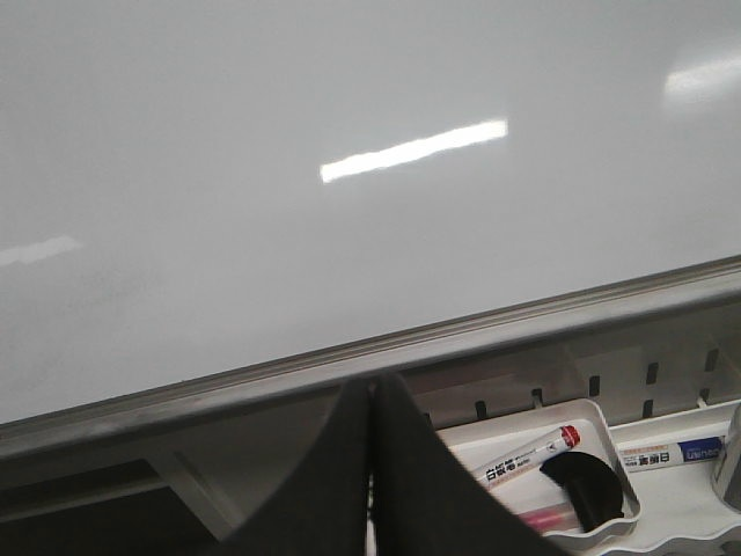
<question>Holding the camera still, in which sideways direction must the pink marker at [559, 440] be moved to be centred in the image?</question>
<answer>left</answer>
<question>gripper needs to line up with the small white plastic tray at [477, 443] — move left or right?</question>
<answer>right</answer>
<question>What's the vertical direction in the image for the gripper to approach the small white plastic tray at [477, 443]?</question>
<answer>down</answer>
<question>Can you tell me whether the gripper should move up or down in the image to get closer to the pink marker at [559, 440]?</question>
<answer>down</answer>
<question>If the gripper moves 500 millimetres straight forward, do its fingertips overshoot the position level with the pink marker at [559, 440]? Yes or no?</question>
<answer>yes</answer>
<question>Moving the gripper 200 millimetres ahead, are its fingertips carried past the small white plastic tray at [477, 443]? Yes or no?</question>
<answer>no</answer>
